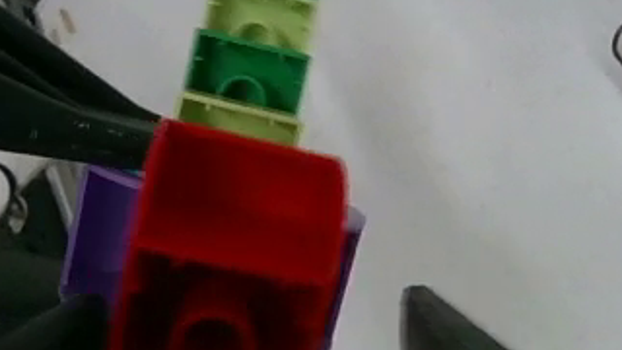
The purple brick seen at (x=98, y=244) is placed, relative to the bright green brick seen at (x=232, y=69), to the left in this shot.
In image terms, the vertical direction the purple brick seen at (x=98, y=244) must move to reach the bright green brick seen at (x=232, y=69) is up.
